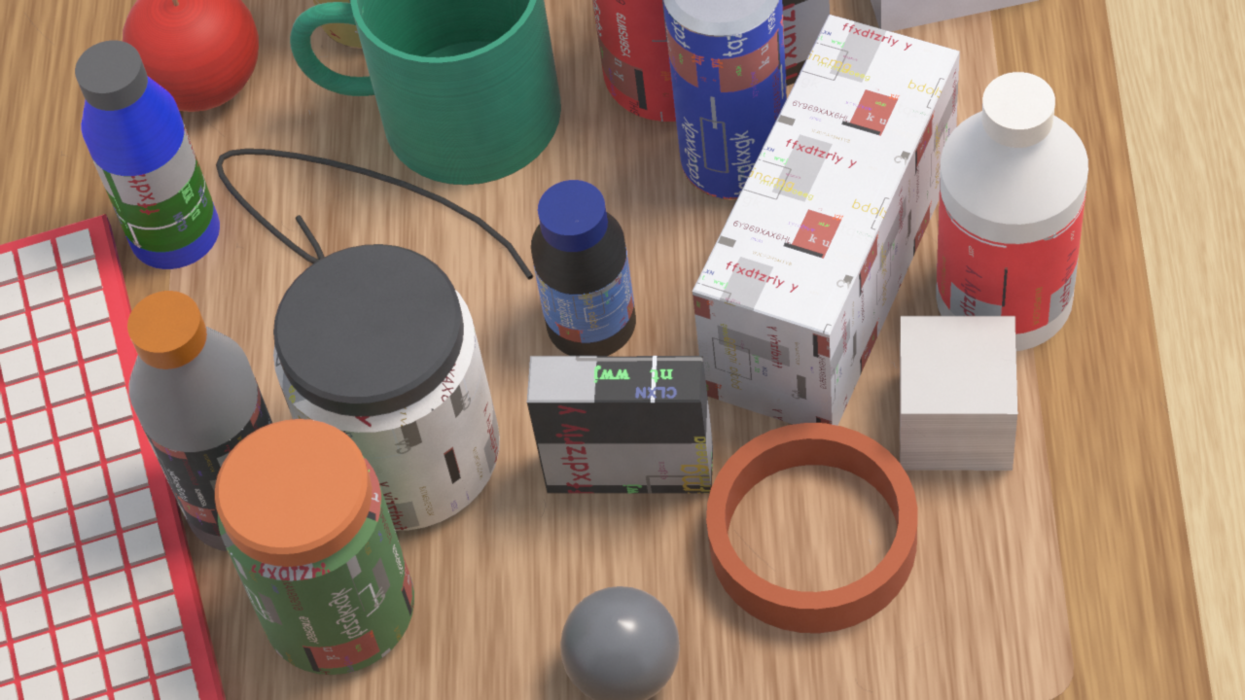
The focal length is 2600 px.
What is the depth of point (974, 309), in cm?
117.7
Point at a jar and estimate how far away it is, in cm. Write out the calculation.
Pixel: (314, 546)
Endpoints: (240, 578), (389, 514)
Size in the image = sqrt((389 - 240)^2 + (578 - 514)^2) = 162 px
Actual size: about 6.7 cm
Depth = focal length * actual size / size in the image = 2600 * 6.7 / 162 = 107.5 cm
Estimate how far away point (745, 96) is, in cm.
118.4
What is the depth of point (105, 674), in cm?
113.5
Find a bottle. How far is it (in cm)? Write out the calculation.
Pixel: (191, 401)
Endpoints: (148, 441), (259, 390)
Size in the image = sqrt((259 - 148)^2 + (441 - 390)^2) = 122 px
Actual size: about 5.1 cm
Depth = focal length * actual size / size in the image = 2600 * 5.1 / 122 = 108.7 cm
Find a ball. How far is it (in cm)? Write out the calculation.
Pixel: (620, 645)
Endpoints: (560, 643), (679, 643)
Size in the image = 679 - 560 = 119 px
Actual size: about 5.0 cm
Depth = focal length * actual size / size in the image = 2600 * 5.0 / 119 = 109.2 cm
